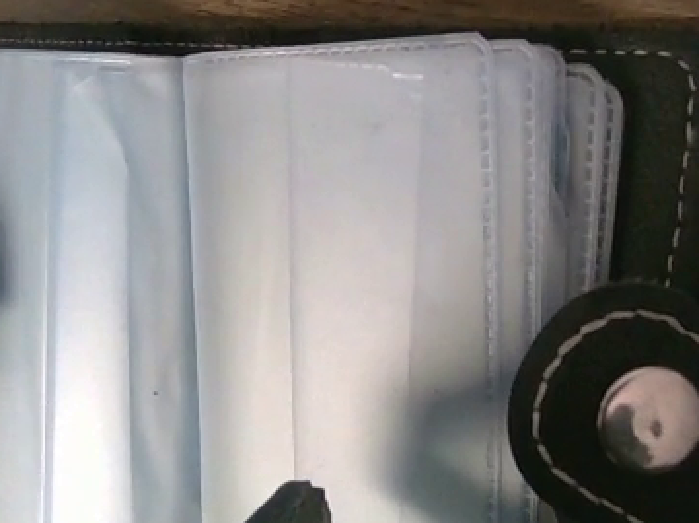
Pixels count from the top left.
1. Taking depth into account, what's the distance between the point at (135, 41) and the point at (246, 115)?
About 1.8 inches.
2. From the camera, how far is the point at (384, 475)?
About 4.1 inches.
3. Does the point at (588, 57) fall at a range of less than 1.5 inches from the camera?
No.
